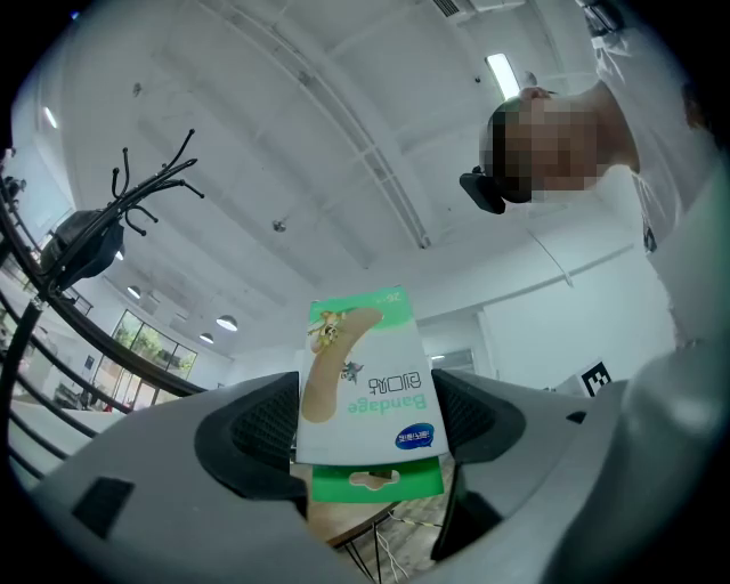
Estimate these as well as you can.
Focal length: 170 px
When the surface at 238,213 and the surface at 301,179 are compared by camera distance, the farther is the surface at 238,213.
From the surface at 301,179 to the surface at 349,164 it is 93 centimeters.
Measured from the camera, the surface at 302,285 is 507 centimeters away.
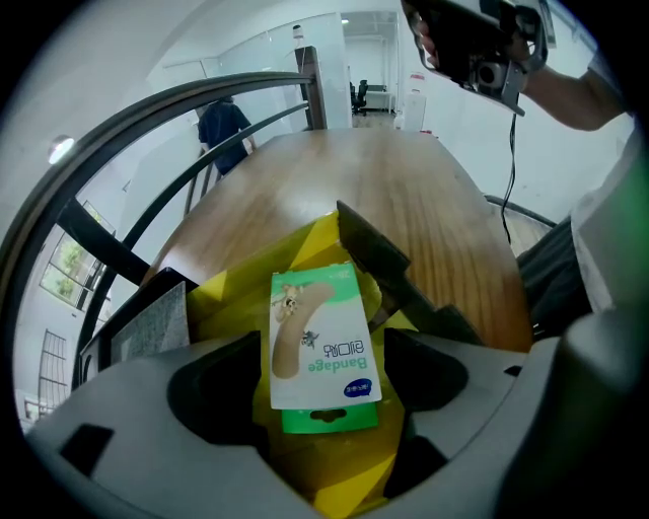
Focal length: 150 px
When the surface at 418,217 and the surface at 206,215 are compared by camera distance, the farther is the surface at 206,215.
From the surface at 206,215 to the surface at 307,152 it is 27 centimeters.
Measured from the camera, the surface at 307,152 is 33 centimeters away.
